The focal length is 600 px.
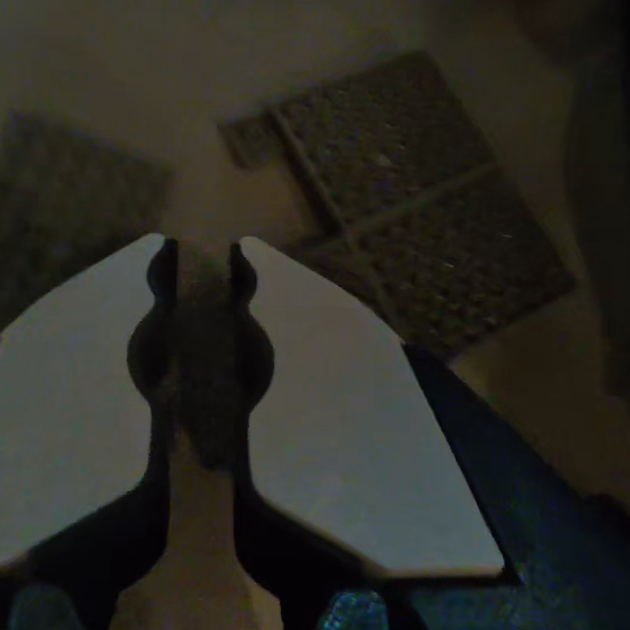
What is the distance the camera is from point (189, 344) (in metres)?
0.169

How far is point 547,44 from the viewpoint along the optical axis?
259 mm

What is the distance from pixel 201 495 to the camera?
0.163 meters

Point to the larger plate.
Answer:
(406, 205)

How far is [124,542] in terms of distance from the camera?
69 millimetres

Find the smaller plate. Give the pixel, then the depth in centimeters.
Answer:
(51, 205), 15.9 centimeters

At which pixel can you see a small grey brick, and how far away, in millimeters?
(248, 140), 190 millimeters

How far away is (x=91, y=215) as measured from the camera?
6.42 inches

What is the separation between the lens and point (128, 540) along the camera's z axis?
0.227 feet

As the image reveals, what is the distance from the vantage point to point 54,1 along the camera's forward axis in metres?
0.170
